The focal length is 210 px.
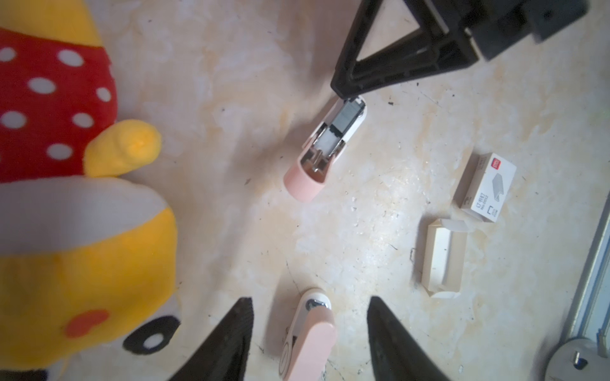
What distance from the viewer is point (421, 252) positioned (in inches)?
8.12

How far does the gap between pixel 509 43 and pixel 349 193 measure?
0.427 ft

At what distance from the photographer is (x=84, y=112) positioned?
121mm

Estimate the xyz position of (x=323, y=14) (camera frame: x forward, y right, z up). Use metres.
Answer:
(0.186, 0.012, 0.141)

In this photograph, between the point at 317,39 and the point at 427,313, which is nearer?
the point at 317,39

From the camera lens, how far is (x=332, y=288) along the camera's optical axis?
0.637 ft

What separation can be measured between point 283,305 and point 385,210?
0.121 m

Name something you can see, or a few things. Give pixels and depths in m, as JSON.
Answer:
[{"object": "red white-dotted dress", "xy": [64, 130], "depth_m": 0.114}]

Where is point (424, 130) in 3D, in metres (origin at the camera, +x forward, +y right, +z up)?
(0.204, 0.109, 0.051)

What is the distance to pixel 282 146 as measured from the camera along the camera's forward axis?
0.184m

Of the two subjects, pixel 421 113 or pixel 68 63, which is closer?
pixel 68 63

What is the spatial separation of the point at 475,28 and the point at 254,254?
0.616 ft

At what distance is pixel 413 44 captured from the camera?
135 millimetres

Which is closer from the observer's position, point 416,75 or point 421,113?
point 416,75

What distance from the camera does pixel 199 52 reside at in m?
0.172

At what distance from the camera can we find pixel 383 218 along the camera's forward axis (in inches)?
7.87

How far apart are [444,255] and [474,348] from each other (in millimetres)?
98

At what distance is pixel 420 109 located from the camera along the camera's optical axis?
202 millimetres
